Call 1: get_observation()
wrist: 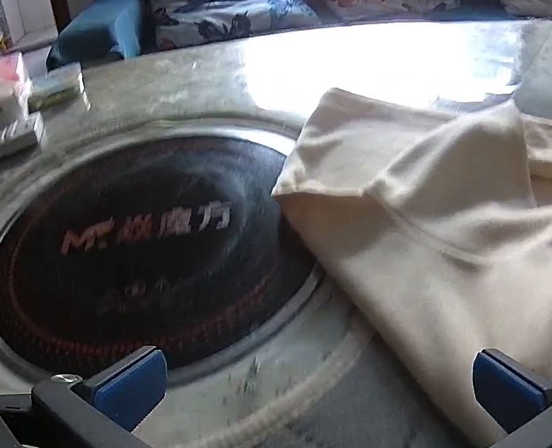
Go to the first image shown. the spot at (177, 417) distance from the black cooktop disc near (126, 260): 11.4 cm
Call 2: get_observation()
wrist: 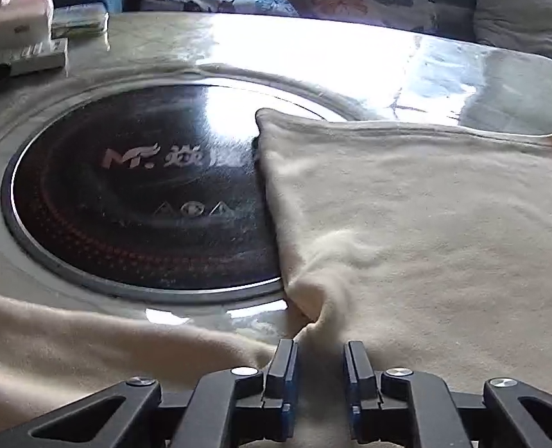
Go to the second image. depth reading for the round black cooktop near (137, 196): 25.5 cm
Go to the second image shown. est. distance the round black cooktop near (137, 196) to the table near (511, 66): 53.8 cm
